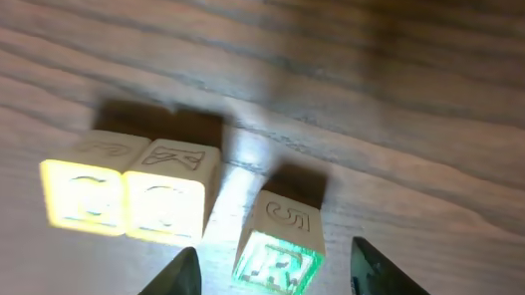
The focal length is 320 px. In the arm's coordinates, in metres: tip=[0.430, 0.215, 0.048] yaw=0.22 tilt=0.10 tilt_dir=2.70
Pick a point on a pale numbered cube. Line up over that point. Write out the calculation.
Pale numbered cube: at (281, 253)
Spot straight below the gripper: (275, 185)
Error right in the picture: about 0.005 m
Error up in the picture: about -0.015 m
Picture right, in the arm's axes = (cos(yaw), sin(yaw)) = (cos(0.22), sin(0.22)) = (0.976, 0.218)
Picture up, in the arm's axes = (-sin(yaw), cos(yaw)) = (-0.218, 0.976)
Move = error right * picture right + error up * picture up = 0.005 * (0.976, 0.218) + (-0.015) * (-0.218, 0.976) = (0.008, -0.014) m
New position = tip + move = (0.430, 0.215) + (0.008, -0.014) = (0.438, 0.201) m
Length of the move = sqrt(0.008^2 + (-0.014)^2) = 0.016 m
Lined up before the move (within 0.02 m)? 0.016 < 0.02, so yes
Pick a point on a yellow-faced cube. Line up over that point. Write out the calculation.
Yellow-faced cube: at (82, 172)
Spot straight below the gripper: (275, 185)
Error right in the picture: about -0.068 m
Error up in the picture: about 0.017 m
Picture right, in the arm's axes = (cos(yaw), sin(yaw)) = (cos(0.22), sin(0.22)) = (0.976, 0.218)
Picture up, in the arm's axes = (-sin(yaw), cos(yaw)) = (-0.218, 0.976)
Move = error right * picture right + error up * picture up = -0.068 * (0.976, 0.218) + 0.017 * (-0.218, 0.976) = (-0.070, 0.002) m
New position = tip + move = (0.430, 0.215) + (-0.070, 0.002) = (0.360, 0.217) m
Length of the move = sqrt((-0.070)^2 + 0.002^2) = 0.070 m
Lined up before the move (within 0.02 m)? 0.070 >= 0.02, so no
